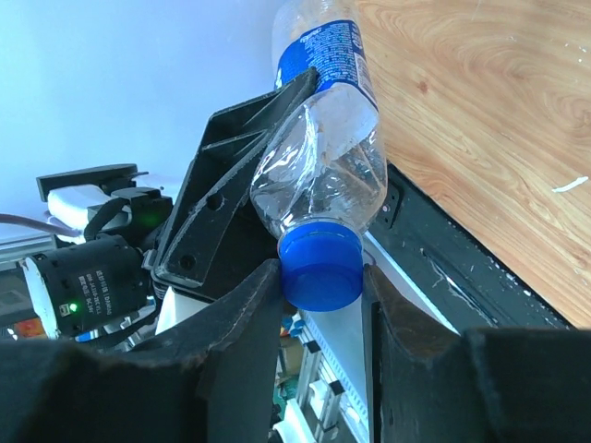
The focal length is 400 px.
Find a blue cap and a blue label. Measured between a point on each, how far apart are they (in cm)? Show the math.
Blue cap: pixel (321, 262), depth ≈ 13.1 cm
Blue label: pixel (327, 48), depth ≈ 20.5 cm
Difference in the image plane ≈ 10.3 cm
Depth difference = 20.5 - 13.1 = 7.4 cm
Distance = √(difference in the image plane² + depth difference²) = √(10.3² + 7.4²) = 12.7 cm
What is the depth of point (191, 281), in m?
0.195
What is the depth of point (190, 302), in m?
0.211
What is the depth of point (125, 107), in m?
0.673
